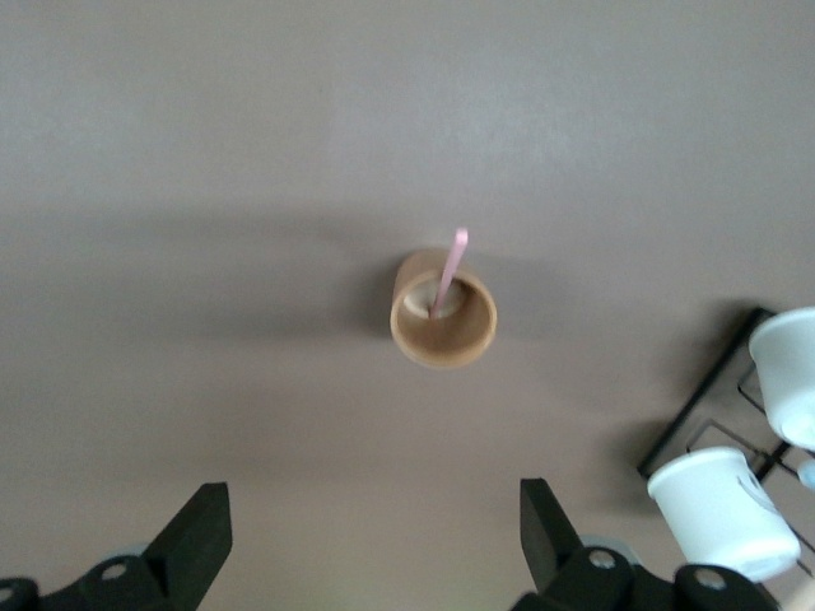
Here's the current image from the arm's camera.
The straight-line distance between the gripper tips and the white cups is 39.5 centimetres.
